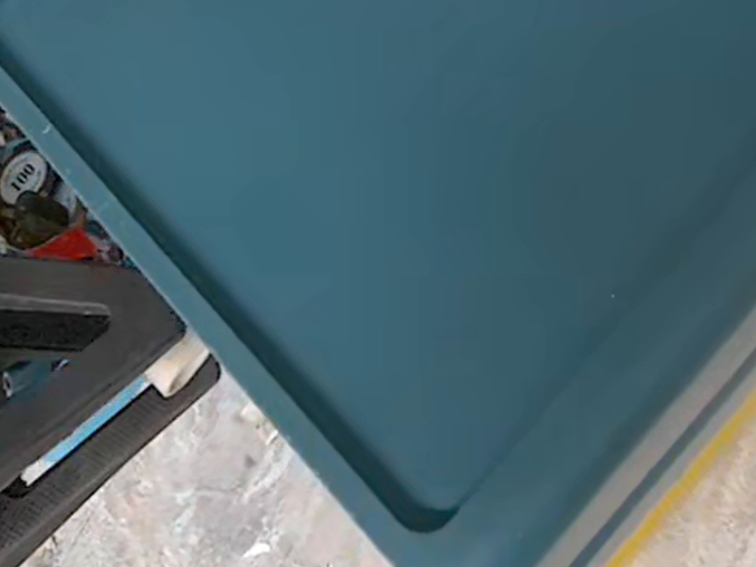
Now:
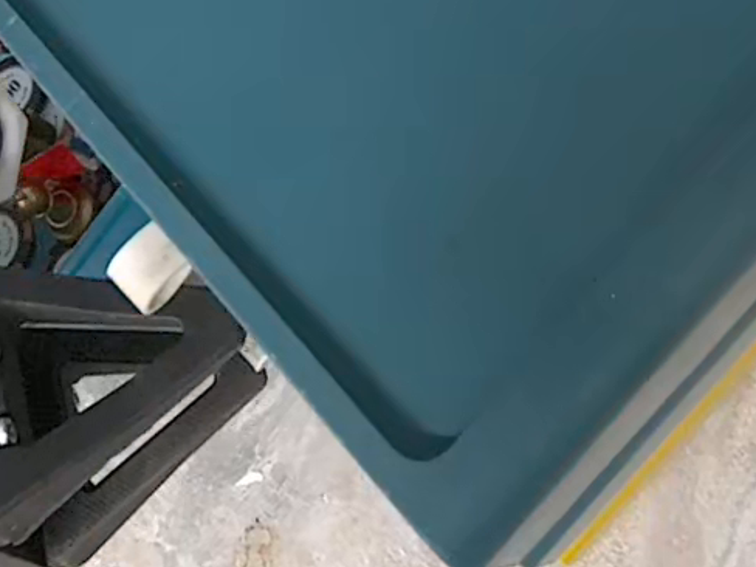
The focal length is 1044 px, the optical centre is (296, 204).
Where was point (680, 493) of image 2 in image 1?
[672, 559]
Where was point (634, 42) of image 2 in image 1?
[607, 151]
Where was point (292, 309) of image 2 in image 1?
[300, 388]
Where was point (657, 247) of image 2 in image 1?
[631, 336]
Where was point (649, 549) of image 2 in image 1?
out of view
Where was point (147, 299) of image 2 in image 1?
[167, 381]
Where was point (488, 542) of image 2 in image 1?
out of view
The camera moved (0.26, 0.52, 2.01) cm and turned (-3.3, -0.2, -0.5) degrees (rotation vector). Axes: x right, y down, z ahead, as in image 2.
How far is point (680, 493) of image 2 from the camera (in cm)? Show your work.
In image 1: (672, 559)
Lens distortion: small, but non-square pixels can throw off triangulation
Depth ≈ 35.5 cm
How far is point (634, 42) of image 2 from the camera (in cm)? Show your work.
In image 1: (607, 151)
Lens distortion: small, but non-square pixels can throw off triangulation
Depth ≈ 17.4 cm
